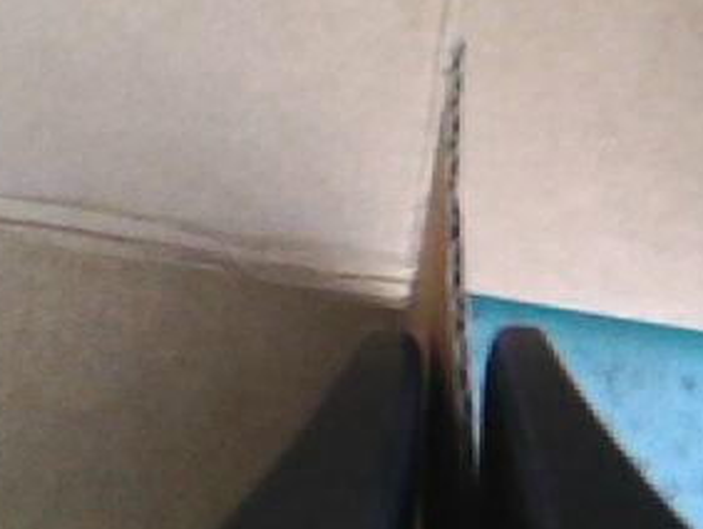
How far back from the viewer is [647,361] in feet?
0.750

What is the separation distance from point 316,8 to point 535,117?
0.148 feet

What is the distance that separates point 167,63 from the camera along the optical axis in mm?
204

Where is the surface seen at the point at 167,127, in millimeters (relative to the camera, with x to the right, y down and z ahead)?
(-30, -23, 204)

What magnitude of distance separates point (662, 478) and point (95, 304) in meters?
0.106

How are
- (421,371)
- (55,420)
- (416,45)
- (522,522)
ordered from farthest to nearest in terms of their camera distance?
(416,45), (55,420), (421,371), (522,522)

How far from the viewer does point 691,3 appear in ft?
0.766

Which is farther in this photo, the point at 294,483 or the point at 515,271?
the point at 515,271

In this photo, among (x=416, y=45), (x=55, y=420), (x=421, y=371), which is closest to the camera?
(x=421, y=371)

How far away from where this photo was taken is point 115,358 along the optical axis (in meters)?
0.200

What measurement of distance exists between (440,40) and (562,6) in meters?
0.026

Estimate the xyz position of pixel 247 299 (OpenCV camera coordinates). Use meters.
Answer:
(-0.017, 0.005, 0.206)

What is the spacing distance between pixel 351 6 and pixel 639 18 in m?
0.058

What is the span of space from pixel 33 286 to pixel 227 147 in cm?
3.7

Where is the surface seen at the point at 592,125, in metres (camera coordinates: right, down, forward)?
(0.045, -0.026, 0.226)

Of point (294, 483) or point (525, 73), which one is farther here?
point (525, 73)

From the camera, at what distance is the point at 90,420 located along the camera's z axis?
198mm

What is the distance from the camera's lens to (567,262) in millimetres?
223

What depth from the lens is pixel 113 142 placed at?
0.201 m

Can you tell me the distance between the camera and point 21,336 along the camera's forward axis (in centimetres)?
19.6

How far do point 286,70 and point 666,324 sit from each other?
85 mm

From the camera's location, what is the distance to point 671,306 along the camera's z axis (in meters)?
0.229

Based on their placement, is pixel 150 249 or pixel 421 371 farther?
pixel 150 249
